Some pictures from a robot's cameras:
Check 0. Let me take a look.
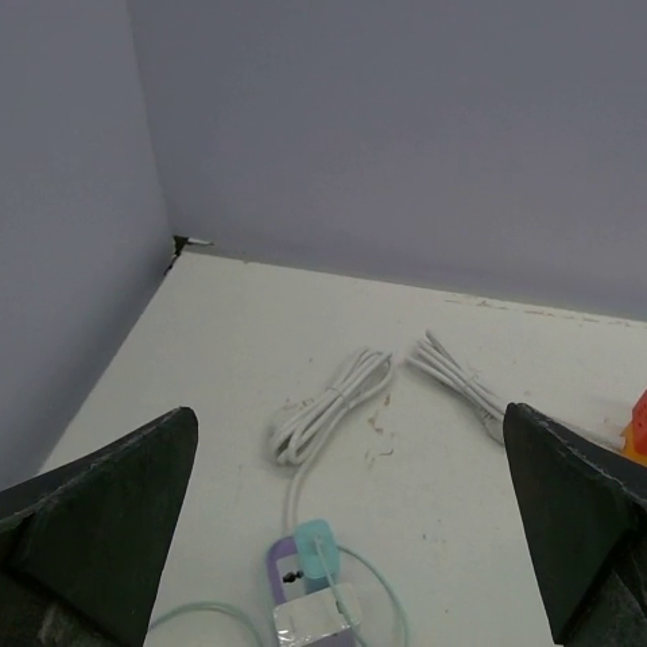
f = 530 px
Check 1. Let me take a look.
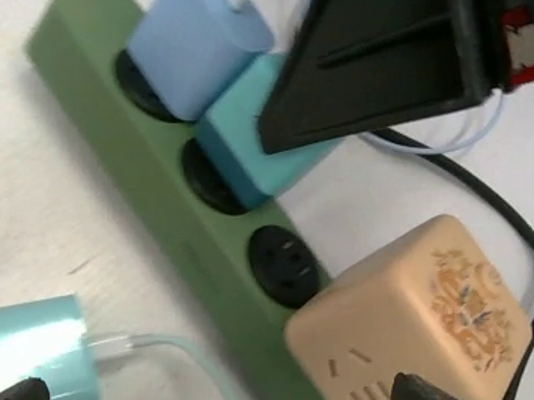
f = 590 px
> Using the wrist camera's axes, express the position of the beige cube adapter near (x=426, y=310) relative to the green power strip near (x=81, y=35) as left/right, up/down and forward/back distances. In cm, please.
right 11.7; down 10.3; back 4.5
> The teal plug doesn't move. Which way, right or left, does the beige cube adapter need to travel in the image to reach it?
left
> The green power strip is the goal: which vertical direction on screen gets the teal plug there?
up
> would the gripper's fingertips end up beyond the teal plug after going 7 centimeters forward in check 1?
yes
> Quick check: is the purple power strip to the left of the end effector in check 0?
yes
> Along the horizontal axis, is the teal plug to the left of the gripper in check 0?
yes
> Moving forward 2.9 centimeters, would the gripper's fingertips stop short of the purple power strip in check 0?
yes
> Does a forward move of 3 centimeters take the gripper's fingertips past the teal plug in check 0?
no
